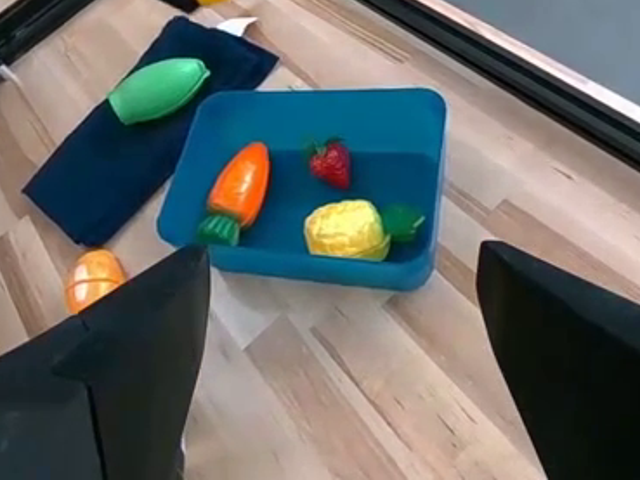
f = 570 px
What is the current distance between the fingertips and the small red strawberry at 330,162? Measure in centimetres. Around 30.6 cm to the small red strawberry at 330,162.
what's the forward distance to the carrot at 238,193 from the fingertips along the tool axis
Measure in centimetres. Looks like 28.8 cm.
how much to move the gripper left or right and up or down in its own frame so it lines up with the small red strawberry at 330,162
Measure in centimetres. Aligning the claw with the small red strawberry at 330,162 in the gripper's own frame takes 1.3 cm to the right and 8.5 cm down.
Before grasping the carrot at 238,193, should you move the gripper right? No
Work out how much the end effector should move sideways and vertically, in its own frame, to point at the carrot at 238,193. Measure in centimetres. To line the gripper up with the carrot at 238,193 in its own frame, it should move 5.4 cm to the left and 10.8 cm down.
